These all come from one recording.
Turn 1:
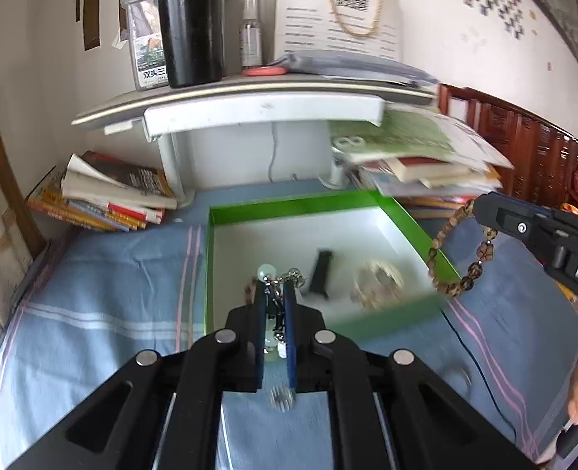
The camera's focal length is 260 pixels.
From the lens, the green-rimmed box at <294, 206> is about 14.5 inches away.
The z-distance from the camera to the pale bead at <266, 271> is 4.9 inches.
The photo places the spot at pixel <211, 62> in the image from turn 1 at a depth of 8.9 inches.
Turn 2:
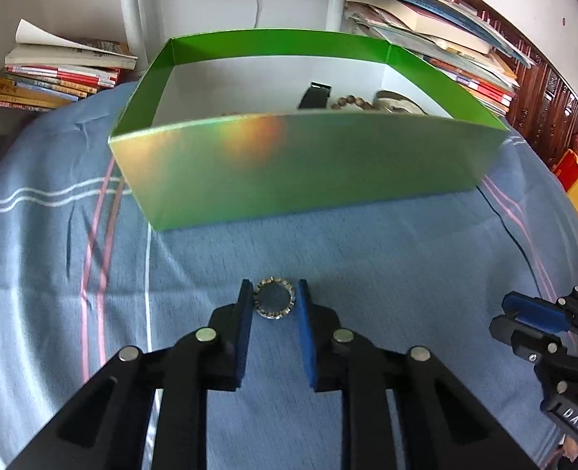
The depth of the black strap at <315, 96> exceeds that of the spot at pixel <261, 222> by 1.0 inches.
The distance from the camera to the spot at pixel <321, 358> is 3.0 inches.
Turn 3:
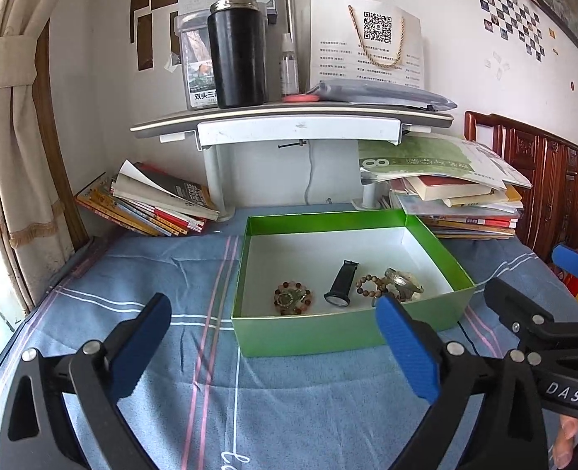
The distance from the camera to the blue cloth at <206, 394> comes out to 8.6 inches.
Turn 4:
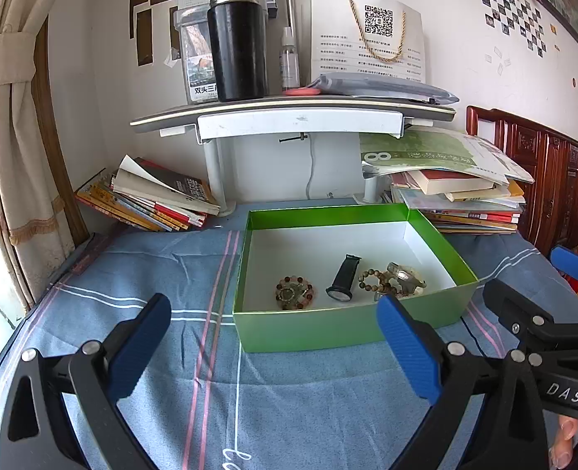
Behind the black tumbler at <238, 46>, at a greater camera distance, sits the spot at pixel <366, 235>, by 6.4 inches.
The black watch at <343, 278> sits 12.2 inches from the camera.
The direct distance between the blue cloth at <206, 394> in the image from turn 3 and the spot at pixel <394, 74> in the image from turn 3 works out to 22.4 inches.
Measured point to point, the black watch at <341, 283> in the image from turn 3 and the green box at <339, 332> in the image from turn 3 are 3.1 inches apart.
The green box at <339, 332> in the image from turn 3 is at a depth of 9.6 inches.
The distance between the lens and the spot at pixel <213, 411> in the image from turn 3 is 8.0 inches.
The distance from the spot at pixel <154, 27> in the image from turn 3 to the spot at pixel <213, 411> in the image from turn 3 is 28.1 inches.
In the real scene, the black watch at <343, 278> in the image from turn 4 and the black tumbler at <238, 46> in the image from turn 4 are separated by 12.7 inches, point to point.
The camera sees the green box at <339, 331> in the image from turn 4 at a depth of 9.7 inches.
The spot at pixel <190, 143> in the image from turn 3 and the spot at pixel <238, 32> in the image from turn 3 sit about 13.5 inches from each other.
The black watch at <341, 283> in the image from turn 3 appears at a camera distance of 12.3 inches.
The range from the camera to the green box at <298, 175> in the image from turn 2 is 5.2 inches.
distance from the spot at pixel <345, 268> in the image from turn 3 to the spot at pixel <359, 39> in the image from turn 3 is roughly 15.4 inches
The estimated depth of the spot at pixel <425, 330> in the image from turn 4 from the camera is 3.2 inches.
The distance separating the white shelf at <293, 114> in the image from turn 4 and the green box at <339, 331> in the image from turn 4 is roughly 9.3 inches.
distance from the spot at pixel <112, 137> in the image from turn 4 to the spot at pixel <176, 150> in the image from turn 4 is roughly 7.5 inches
